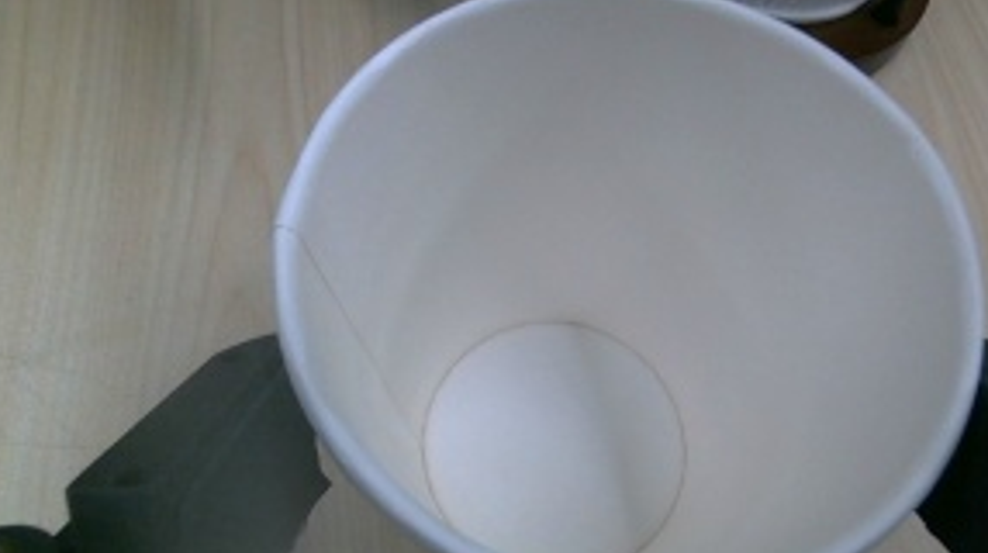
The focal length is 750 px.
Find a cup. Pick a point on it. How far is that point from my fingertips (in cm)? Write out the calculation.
Where the fingertips would meet: pixel (597, 367), depth ≈ 11.2 cm
Cup: pixel (627, 281), depth ≈ 14.2 cm
Ahead = object depth - fingertip depth = 14.2 - 11.2 = 3.0 cm
Right of the fingertips ≈ 0.8 cm
Down from the fingertips ≈ -1.4 cm
Total distance = sqrt(ahead^2 + right^2 + down^2) = sqrt(3.0^2 + 0.8^2 + (-1.4)^2) = 3.4 cm
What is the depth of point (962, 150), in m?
0.212
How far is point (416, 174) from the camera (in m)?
0.096
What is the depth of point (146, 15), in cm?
20.9
